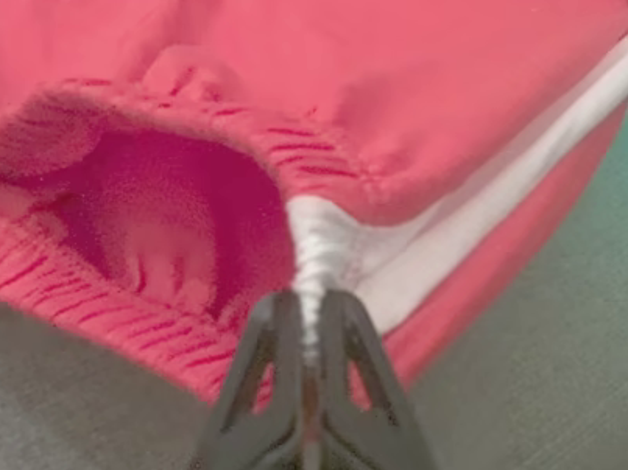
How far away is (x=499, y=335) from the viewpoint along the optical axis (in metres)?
0.258

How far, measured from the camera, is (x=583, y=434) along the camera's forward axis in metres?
0.258

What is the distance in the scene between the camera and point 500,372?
0.825 feet

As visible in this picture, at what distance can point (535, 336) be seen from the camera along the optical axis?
26.7 centimetres

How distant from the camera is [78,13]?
0.248 metres

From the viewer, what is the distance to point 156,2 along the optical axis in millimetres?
262
